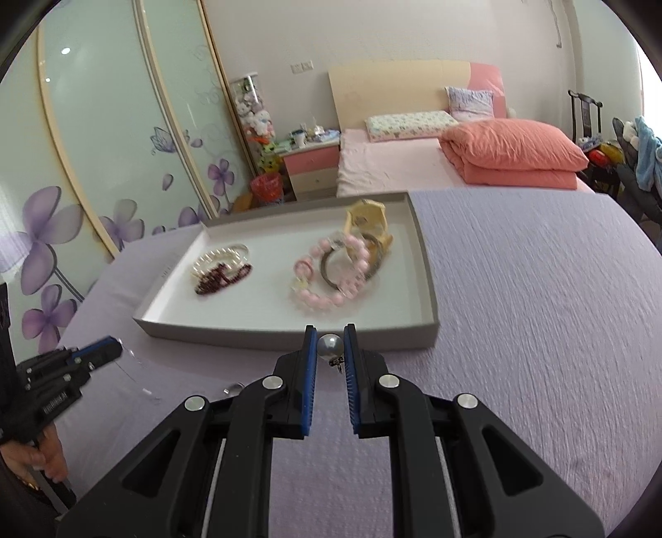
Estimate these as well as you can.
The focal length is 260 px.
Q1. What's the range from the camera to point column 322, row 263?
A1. Roughly 0.270 m.

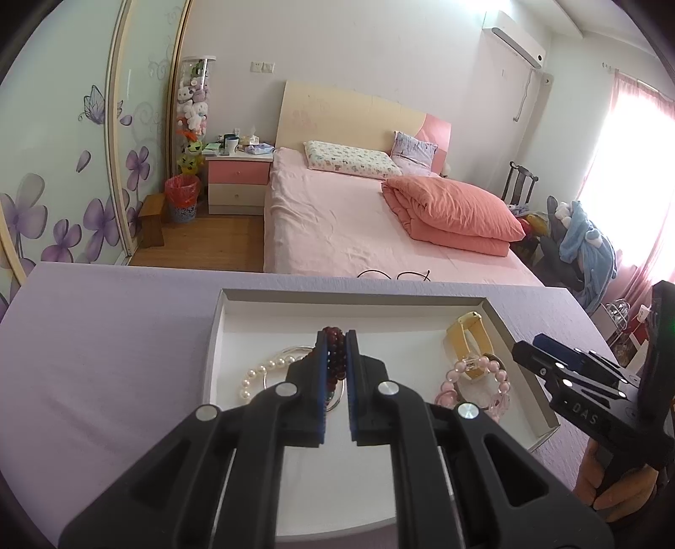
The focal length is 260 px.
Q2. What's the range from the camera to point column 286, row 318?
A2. Roughly 0.250 m.

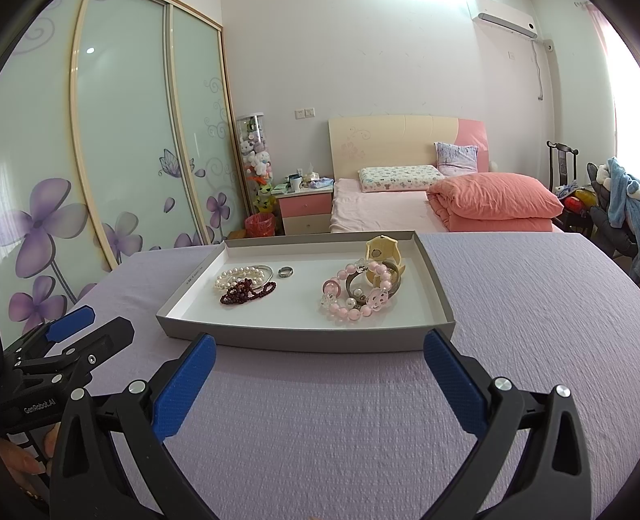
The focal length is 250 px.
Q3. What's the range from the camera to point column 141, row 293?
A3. Roughly 0.364 m.

